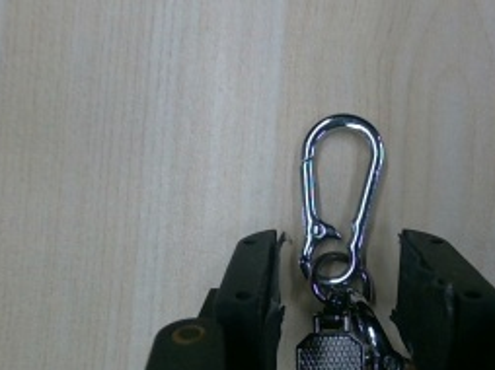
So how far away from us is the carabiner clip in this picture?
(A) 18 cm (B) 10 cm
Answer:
B
